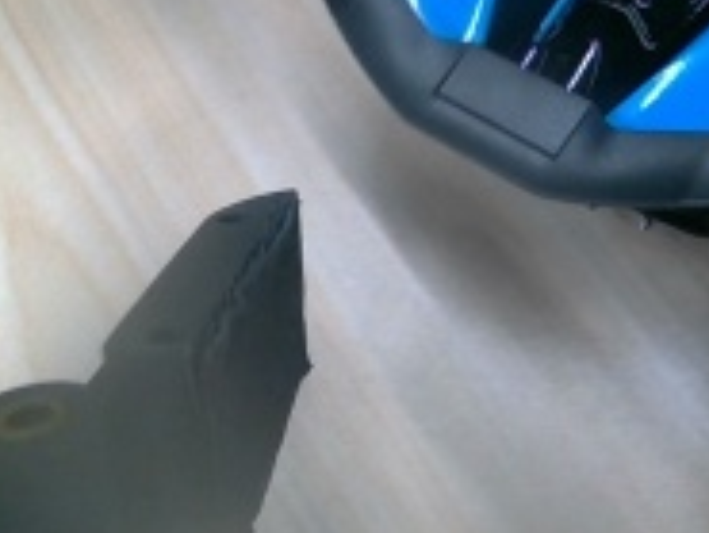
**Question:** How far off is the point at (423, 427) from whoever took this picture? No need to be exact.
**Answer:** The depth is 5 in.

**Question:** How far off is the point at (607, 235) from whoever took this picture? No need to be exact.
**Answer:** The depth is 5 in.

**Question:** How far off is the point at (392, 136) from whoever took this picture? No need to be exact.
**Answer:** The depth is 5 in.

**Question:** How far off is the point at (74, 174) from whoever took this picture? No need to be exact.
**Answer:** The depth is 6 in.

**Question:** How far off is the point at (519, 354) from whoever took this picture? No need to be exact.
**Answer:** The depth is 5 in.

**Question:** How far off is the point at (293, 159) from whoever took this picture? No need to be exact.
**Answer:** The depth is 5 in.

